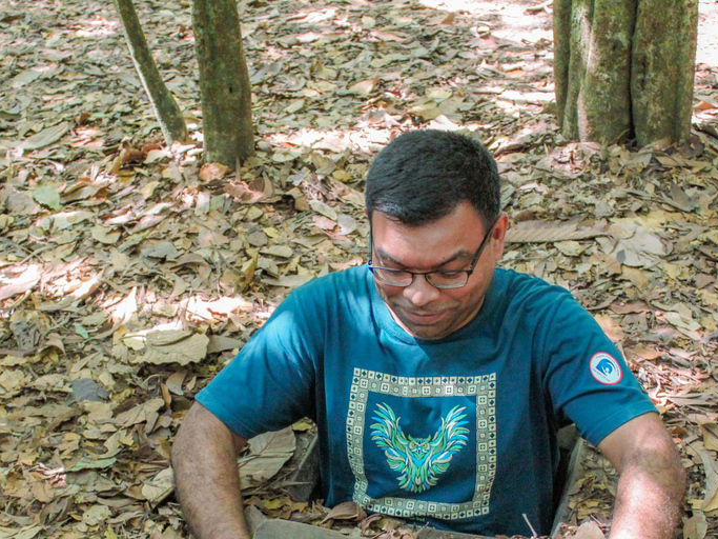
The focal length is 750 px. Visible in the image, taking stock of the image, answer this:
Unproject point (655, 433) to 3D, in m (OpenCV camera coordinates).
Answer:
(0.93, 0.52, 2.35)

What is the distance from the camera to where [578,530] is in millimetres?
2380

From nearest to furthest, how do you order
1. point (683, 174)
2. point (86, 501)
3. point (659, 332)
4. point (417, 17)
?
point (86, 501) < point (659, 332) < point (683, 174) < point (417, 17)

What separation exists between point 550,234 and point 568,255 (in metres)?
0.20

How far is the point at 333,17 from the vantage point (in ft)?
23.8

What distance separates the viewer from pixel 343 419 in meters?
2.65

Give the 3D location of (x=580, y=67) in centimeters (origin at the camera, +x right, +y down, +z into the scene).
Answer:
(141, -128, 476)

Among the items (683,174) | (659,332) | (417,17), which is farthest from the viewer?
(417,17)

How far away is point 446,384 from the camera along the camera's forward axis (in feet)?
8.40

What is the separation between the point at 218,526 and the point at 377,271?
98cm

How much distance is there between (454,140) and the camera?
2.46 m

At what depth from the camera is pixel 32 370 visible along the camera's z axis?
379cm

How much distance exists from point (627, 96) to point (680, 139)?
1.44 ft

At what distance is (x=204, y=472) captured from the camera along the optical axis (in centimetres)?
256

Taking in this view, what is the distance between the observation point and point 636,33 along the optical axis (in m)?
4.41

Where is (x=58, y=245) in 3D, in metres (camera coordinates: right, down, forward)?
(-1.83, -0.14, 4.60)

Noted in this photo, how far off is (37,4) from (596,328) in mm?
7552

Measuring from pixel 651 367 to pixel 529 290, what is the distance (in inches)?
48.0

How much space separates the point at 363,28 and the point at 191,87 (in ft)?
5.67

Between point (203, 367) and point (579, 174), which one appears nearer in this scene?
point (203, 367)

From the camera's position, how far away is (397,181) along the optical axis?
2335mm

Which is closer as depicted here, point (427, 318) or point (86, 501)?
point (427, 318)

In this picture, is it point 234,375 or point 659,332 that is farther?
point 659,332
